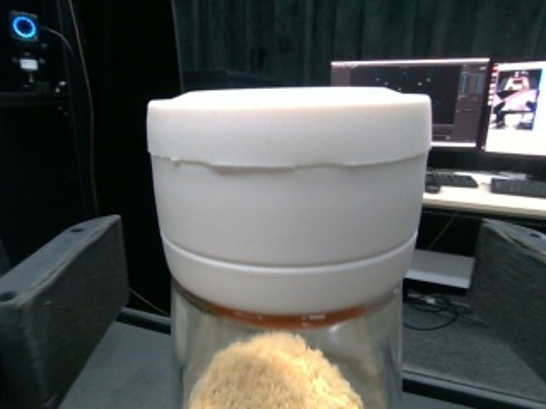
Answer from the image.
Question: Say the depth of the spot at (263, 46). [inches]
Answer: Roughly 88.1in from the viewpoint.

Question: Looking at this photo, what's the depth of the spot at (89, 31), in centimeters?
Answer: Estimated at 107.3cm.

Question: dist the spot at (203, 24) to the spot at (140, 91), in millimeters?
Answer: Somewhere around 1252mm.

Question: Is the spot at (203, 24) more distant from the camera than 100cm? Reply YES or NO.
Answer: YES.

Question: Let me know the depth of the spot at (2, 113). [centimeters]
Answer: The camera is 98.1cm from the spot at (2, 113).

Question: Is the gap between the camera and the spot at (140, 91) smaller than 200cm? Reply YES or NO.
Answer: YES.

